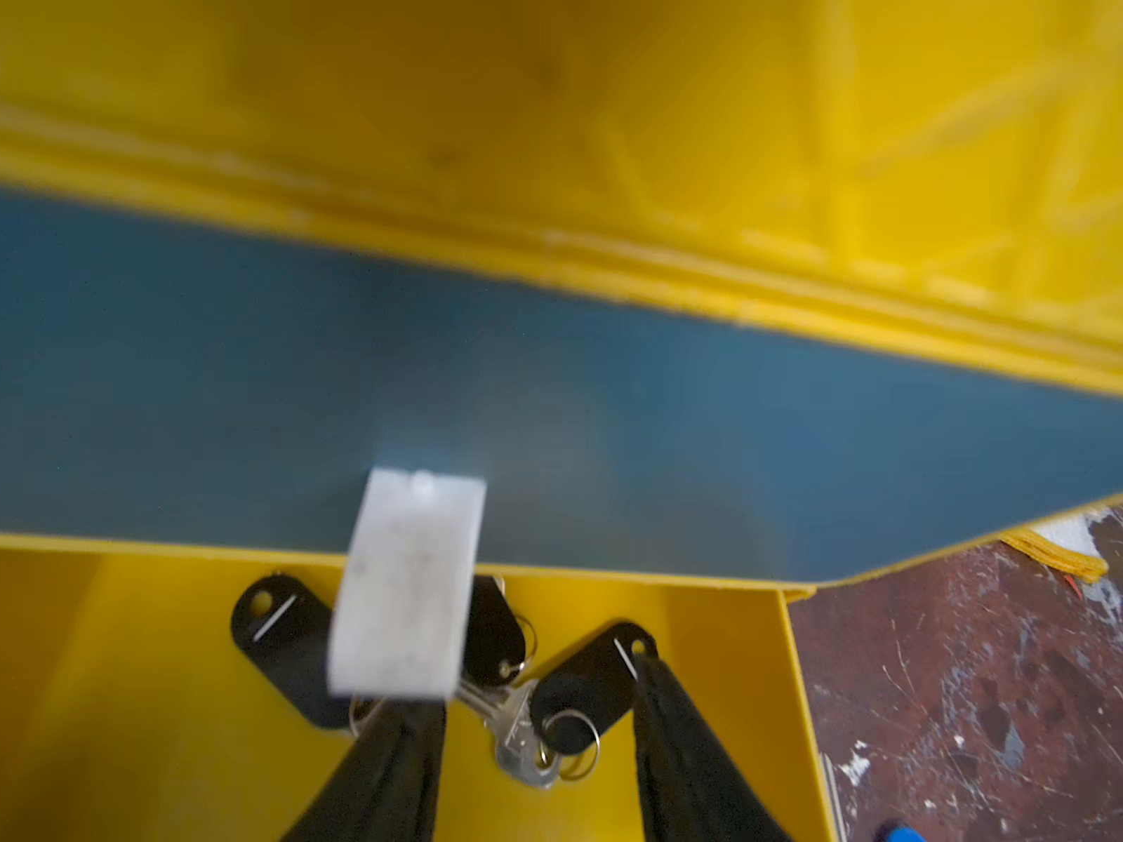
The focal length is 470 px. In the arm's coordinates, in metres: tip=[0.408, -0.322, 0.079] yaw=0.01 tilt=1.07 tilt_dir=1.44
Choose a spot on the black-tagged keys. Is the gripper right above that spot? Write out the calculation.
Black-tagged keys: at (583, 685)
Where the gripper would land: (487, 708)
Error right in the picture ~ 0.031 m
Error up in the picture ~ 0.007 m
Picture right, in the arm's axes = (cos(yaw), sin(yaw)) = (cos(0.01), sin(0.01)) = (1.000, 0.010)
Picture up, in the arm's axes = (-sin(yaw), cos(yaw)) = (-0.010, 1.000)
Move = error right * picture right + error up * picture up = 0.031 * (1.000, 0.010) + 0.007 * (-0.010, 1.000) = (0.031, 0.007) m
New position = tip + move = (0.408, -0.322) + (0.031, 0.007) = (0.439, -0.315) m
Distance to move = sqrt(0.031**2 + 0.007**2) = 0.032 m
Lined up (within 0.02 m)? 0.032 >= 0.02, so no
